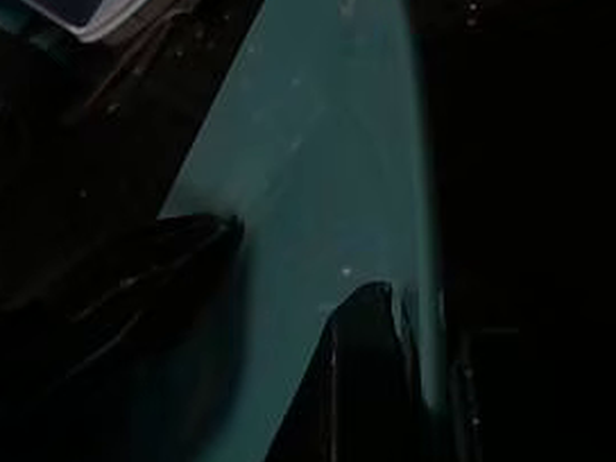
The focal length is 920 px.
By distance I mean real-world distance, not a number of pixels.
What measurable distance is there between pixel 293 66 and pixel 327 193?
3.6 cm

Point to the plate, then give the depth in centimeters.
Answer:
[315, 180], 19.4 centimeters

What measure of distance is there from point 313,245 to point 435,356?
0.347 ft

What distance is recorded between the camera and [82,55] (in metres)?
0.542

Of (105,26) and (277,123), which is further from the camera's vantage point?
(105,26)

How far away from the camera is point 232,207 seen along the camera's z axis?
0.238m

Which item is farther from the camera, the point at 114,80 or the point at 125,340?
the point at 114,80

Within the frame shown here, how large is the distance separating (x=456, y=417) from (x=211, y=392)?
0.142 m

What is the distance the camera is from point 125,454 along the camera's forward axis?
0.233 meters

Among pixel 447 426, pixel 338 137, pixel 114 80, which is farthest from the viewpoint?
pixel 114 80

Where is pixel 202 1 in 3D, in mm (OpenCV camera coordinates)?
(-51, -111, 435)

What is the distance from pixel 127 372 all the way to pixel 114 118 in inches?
10.46

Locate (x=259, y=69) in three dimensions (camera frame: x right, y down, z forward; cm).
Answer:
(-1.2, -4.1, 22.6)

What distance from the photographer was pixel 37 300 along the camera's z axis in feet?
0.757

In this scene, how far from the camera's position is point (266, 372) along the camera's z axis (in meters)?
0.195

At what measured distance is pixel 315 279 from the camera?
18.5cm

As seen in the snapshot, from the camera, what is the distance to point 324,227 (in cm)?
18.6

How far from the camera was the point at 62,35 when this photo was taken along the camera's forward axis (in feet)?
1.801
